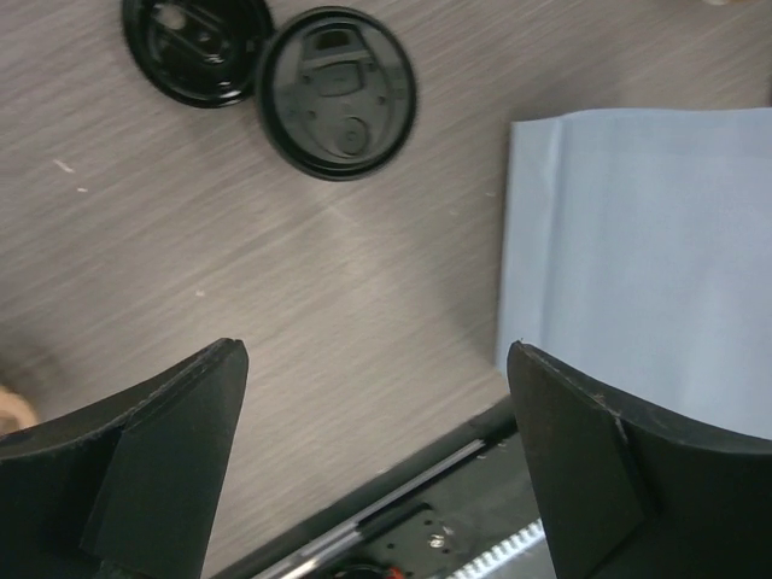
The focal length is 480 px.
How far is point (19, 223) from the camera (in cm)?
31.1
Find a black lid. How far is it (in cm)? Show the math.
Position in the image: (335, 95)
Edges: (276, 34), (395, 152)
Apparent size = sqrt((395 - 276)^2 + (152 - 34)^2) = 168 px
Physical size: about 8.5 cm
Distance from the camera = focal length * physical size / apparent size = 480 * 8.5 / 168 = 24.3 cm
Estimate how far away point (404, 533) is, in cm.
43.8
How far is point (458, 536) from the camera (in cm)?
45.6
